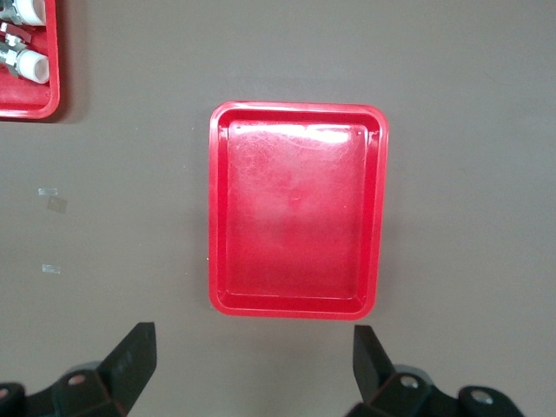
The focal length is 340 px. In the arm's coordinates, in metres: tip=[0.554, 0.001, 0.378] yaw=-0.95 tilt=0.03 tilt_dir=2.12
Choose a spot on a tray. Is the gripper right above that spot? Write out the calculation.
Tray: pixel (298, 169)
Where the gripper would land: (278, 220)
Gap right in the image ≈ 0.033 m
Gap up in the image ≈ 0.080 m
Image right, in the arm's axes = (cos(yaw), sin(yaw)) = (cos(-0.95), sin(-0.95)) = (0.582, -0.813)
Image up, in the arm's axes = (-sin(yaw), cos(yaw)) = (0.813, 0.582)
Move = gap right * image right + gap up * image up = 0.033 * (0.582, -0.813) + 0.080 * (0.813, 0.582) = (0.084, 0.020) m
Goal = tip + move = (0.554, 0.001) + (0.084, 0.020) = (0.638, 0.021) m
Length of the move = sqrt(0.084^2 + 0.020^2) = 0.086 m
Lined up (within 0.02 m)? 0.086 >= 0.02, so no
